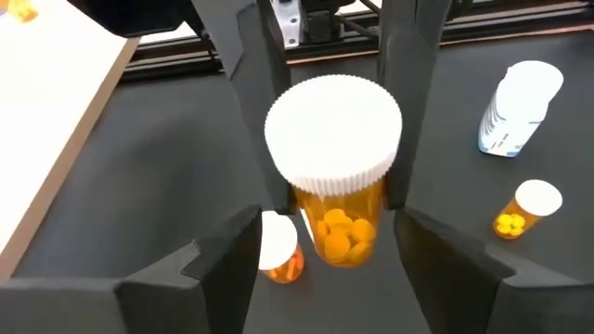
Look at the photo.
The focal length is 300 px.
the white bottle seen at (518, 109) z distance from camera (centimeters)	25.9
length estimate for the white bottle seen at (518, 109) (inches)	3.6
